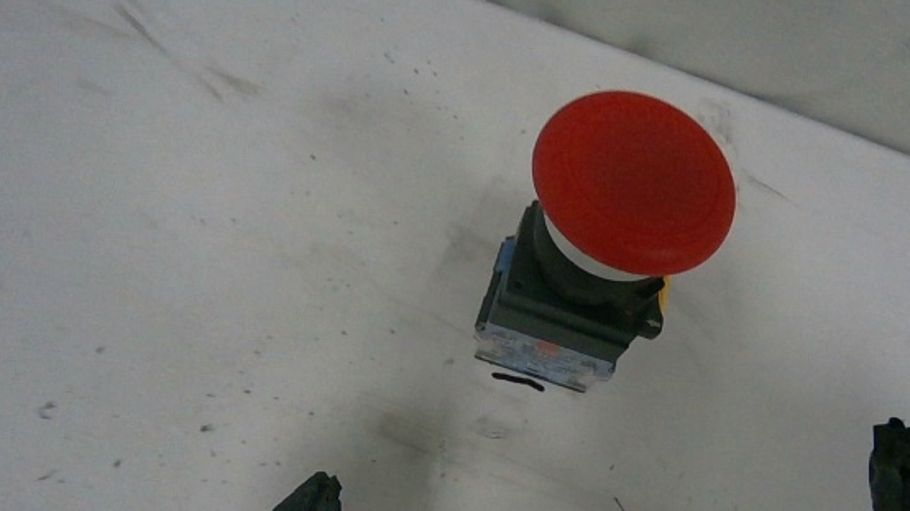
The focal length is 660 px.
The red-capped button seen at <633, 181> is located 51 millimetres from the end effector's fingertips.
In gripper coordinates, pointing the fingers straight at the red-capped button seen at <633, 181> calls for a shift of 11 millimetres right and 35 millimetres up.
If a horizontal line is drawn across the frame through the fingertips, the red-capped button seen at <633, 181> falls above it.
